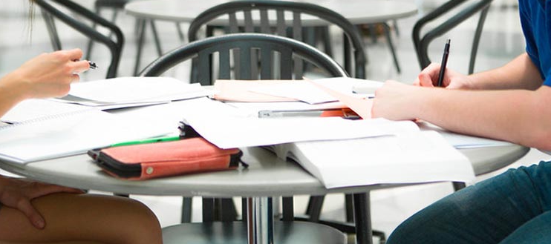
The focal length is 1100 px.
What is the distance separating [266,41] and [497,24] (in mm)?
5846

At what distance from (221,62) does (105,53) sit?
182 inches

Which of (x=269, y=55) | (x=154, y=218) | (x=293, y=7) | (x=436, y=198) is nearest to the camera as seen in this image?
(x=154, y=218)

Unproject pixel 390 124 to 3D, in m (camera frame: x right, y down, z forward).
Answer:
(0.18, 0.00, 1.75)

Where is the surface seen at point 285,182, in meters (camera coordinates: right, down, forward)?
(0.01, 0.08, 1.51)

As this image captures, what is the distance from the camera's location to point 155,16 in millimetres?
3744

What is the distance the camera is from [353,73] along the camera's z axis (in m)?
3.91

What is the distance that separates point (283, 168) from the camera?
62.9 inches

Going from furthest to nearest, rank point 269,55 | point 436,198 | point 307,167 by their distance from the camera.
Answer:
1. point 436,198
2. point 269,55
3. point 307,167

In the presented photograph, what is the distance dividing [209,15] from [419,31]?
80 cm

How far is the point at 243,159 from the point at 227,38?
0.93m

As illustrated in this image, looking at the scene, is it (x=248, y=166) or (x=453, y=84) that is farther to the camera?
(x=453, y=84)

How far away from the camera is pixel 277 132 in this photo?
1.68 meters

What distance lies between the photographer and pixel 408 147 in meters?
1.61

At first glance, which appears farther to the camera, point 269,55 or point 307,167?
point 269,55

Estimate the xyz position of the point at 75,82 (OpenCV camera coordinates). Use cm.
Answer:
(-38, -7, 209)

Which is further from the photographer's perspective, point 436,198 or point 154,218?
point 436,198

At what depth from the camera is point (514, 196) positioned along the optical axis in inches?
78.6

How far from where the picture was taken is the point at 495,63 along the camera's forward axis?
643 cm

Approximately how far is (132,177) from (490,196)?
76 cm

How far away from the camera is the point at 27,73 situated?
1712mm

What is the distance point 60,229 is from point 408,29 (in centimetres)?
627

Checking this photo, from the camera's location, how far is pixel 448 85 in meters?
2.09
